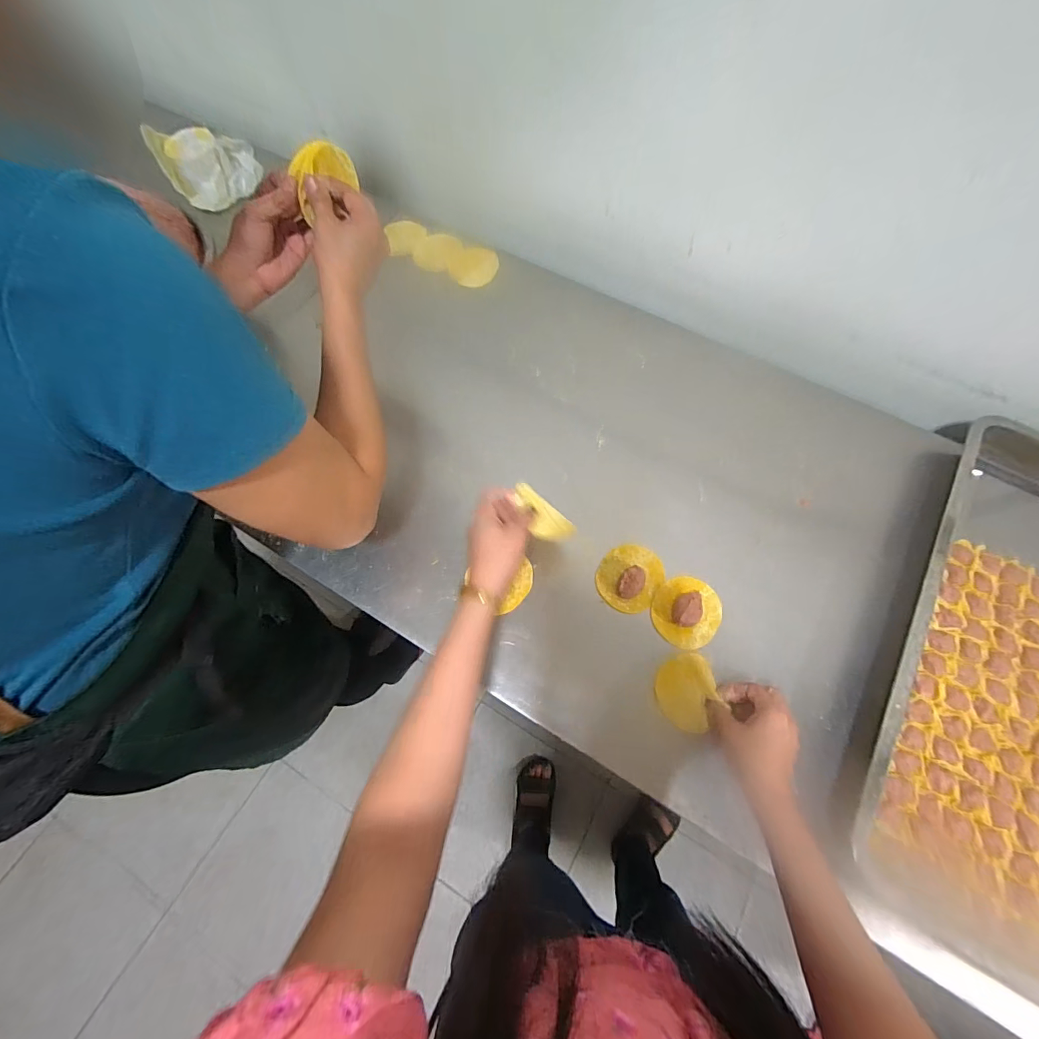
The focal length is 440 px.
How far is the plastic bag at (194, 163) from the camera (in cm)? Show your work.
Endpoints: (140, 127), (263, 177)
Actual span ≈ 23.0 cm
Span in pixels = √((263 - 140)² + (177 - 127)²) = 133 px
Distance from the camera = focal length · actual span / span in pixels = 440 · 23.0 / 133 = 76.1 cm
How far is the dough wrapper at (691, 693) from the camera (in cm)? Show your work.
Endpoints: (688, 652), (688, 733)
Actual span ≈ 9.1 cm
Span in pixels = 733 - 652 = 81 px
Distance from the camera = focal length · actual span / span in pixels = 440 · 9.1 / 81 = 49.4 cm
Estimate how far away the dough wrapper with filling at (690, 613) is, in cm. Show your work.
Endpoints: (686, 575), (686, 651)
Actual span ≈ 9.0 cm
Span in pixels = 651 - 575 = 76 px
Distance from the camera = focal length · actual span / span in pixels = 440 · 9.0 / 76 = 52.1 cm
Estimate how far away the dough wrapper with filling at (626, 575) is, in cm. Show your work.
Endpoints: (594, 579), (665, 579)
Actual span ≈ 8.5 cm
Span in pixels = 665 - 594 = 71 px
Distance from the camera = focal length · actual span / span in pixels = 440 · 8.5 / 71 = 52.7 cm
